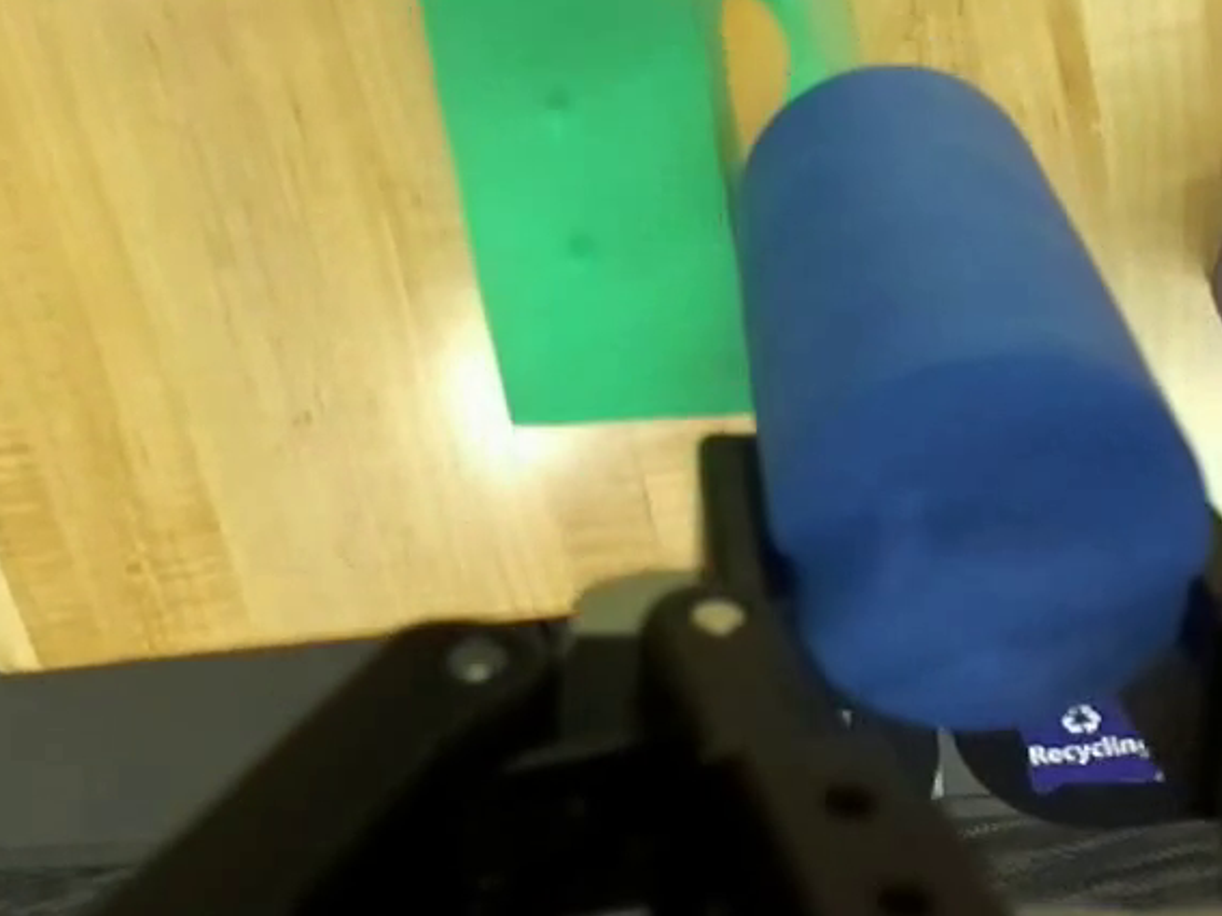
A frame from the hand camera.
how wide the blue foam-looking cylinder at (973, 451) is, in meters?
0.036
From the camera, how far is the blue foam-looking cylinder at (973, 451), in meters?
0.143
